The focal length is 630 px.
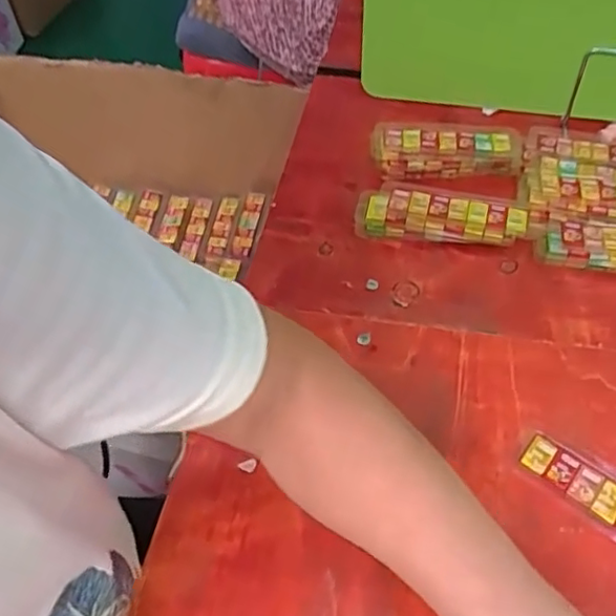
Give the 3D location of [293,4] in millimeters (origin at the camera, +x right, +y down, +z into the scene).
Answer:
(-26, -565, 1193)

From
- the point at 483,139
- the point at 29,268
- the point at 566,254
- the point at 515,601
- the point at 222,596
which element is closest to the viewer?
the point at 29,268

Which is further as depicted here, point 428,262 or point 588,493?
point 428,262

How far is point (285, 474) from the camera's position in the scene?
0.319 meters

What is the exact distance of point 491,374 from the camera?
459mm

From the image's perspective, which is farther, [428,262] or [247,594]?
[428,262]

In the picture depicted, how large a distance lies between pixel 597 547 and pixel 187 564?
25.0 centimetres

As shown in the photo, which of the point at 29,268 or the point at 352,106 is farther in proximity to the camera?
the point at 352,106

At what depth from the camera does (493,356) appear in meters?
0.471

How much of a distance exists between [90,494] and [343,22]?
0.686 m

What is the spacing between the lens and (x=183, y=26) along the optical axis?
1.284 meters

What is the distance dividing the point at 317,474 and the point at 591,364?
0.874ft

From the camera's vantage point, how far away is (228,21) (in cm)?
127.4

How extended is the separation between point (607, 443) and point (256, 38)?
3.533 feet

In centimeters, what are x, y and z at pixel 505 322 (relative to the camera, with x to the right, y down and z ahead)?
(15.6, 1.2, 49.0)

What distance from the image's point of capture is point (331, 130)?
652 millimetres

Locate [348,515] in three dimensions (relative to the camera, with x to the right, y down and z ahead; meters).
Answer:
(0.020, 0.102, 0.308)

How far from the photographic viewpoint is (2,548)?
238 mm

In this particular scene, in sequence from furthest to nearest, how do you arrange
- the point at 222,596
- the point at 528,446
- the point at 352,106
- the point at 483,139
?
the point at 352,106 → the point at 483,139 → the point at 528,446 → the point at 222,596

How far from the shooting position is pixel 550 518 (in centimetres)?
39.2

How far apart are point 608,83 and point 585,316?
30.5 centimetres

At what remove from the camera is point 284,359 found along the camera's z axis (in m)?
0.326

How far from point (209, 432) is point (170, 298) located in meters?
0.089
